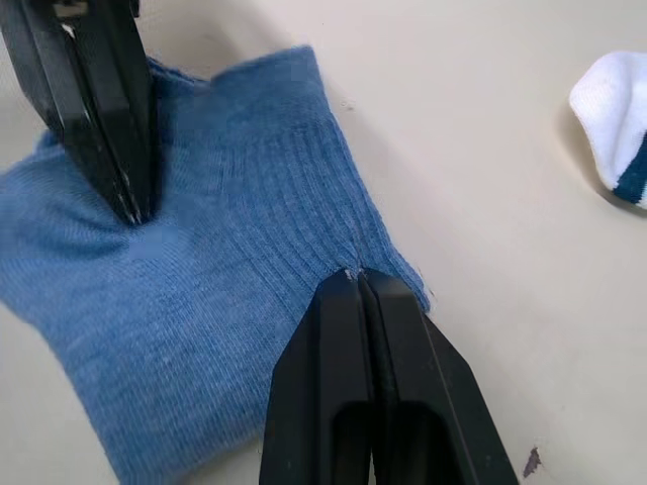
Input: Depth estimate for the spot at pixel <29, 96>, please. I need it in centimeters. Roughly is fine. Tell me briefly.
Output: In camera coordinates, the spot at pixel <29, 96> has a depth of 10 cm.
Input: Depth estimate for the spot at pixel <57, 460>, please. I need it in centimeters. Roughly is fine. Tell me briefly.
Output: In camera coordinates, the spot at pixel <57, 460> has a depth of 8 cm.
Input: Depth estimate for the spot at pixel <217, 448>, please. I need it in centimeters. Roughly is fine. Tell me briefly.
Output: In camera coordinates, the spot at pixel <217, 448> has a depth of 8 cm.
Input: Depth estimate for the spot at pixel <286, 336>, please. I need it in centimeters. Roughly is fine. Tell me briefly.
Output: In camera coordinates, the spot at pixel <286, 336> has a depth of 9 cm.
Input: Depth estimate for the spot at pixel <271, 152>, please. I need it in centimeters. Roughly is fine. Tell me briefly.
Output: In camera coordinates, the spot at pixel <271, 152> has a depth of 12 cm.
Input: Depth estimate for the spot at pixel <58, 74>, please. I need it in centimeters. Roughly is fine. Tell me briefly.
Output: In camera coordinates, the spot at pixel <58, 74> has a depth of 10 cm.
